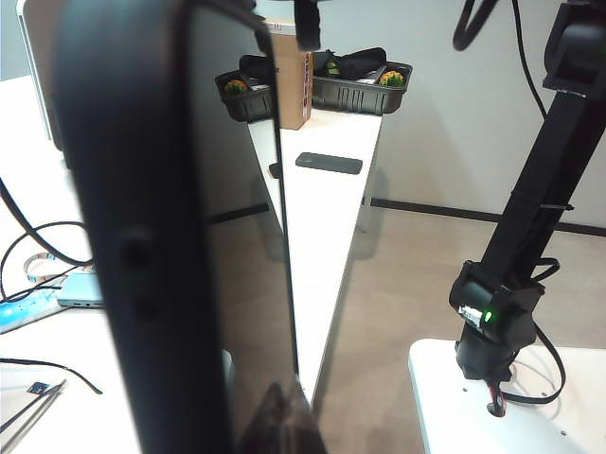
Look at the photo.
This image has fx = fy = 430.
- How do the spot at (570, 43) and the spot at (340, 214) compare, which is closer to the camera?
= spot at (570, 43)
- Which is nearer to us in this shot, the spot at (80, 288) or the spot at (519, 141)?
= spot at (80, 288)
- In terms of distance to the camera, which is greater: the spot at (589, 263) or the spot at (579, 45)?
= spot at (589, 263)
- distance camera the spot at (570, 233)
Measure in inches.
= 91.4
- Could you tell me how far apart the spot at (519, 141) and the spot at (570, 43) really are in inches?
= 75.4
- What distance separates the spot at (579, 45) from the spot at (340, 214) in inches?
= 22.1
